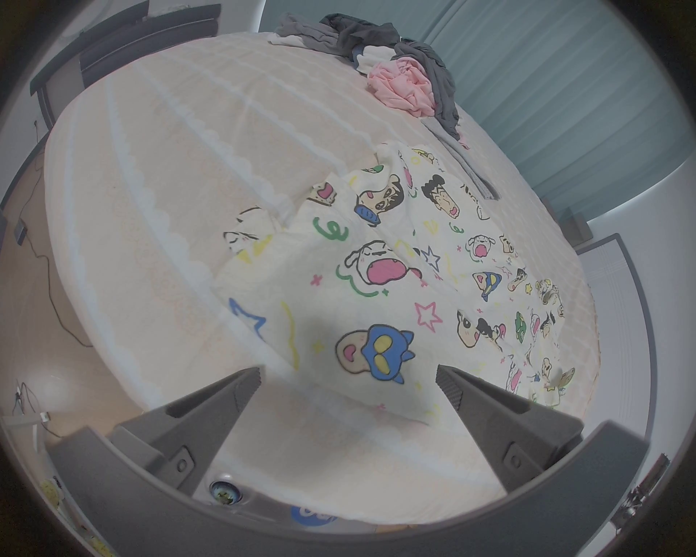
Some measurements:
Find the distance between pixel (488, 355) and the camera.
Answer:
153 millimetres.
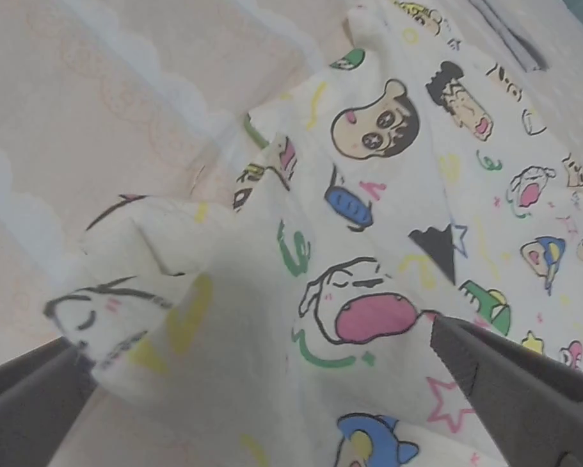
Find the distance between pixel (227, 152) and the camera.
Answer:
132 millimetres.
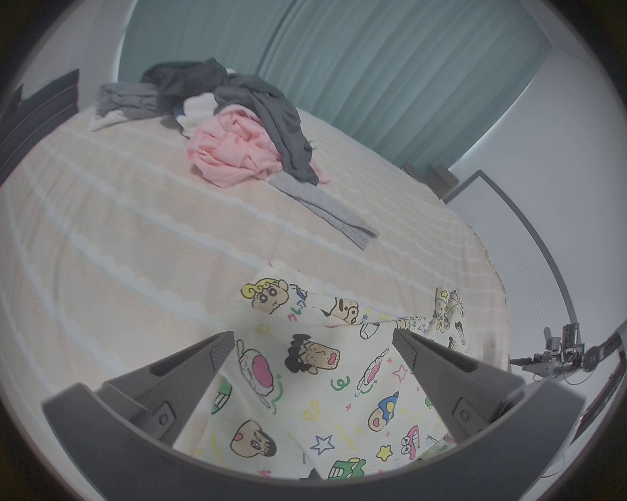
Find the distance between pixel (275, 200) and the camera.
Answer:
272 millimetres.
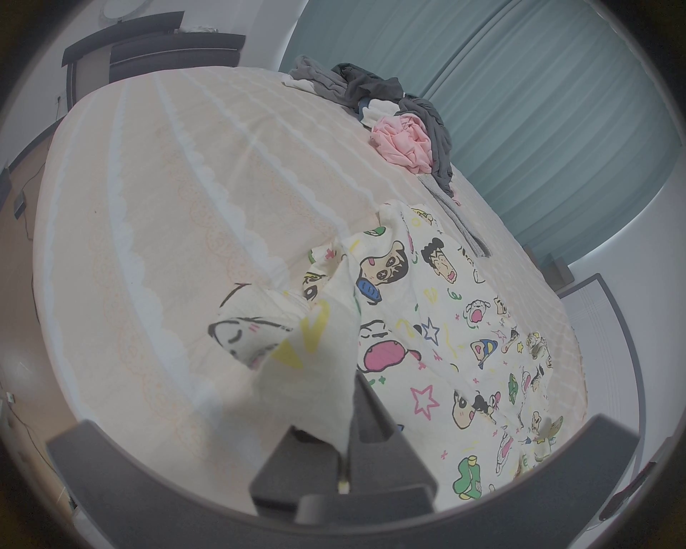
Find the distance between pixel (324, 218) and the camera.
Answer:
166 millimetres.
